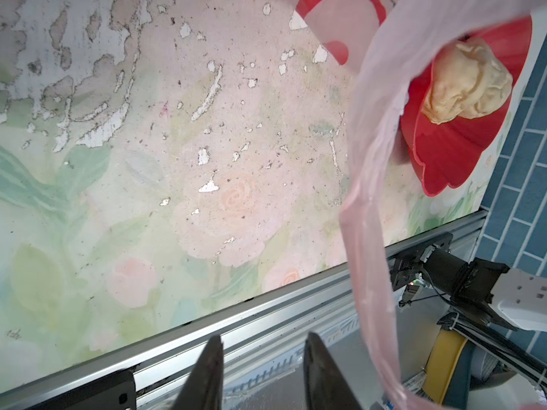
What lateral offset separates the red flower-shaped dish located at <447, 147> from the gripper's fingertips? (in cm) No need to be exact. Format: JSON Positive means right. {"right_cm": 27}
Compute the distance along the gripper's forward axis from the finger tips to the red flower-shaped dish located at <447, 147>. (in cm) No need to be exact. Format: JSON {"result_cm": 31}
